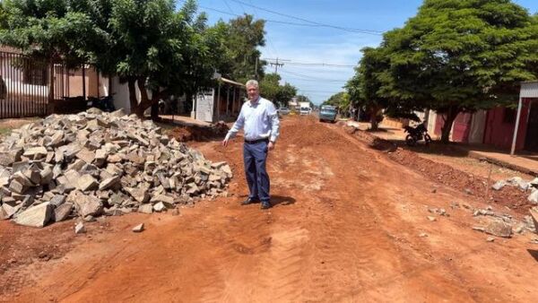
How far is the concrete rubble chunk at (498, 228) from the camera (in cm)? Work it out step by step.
Endpoints: (485, 226), (512, 233)
Real size ≈ 40.3 cm
Size in the image = √((512 − 485)² + (233 − 226)²) = 28 px
Focal length ≈ 450 px
Depth = focal length × real size / size in the image = 450 × 40.3 / 28 = 647.7 cm
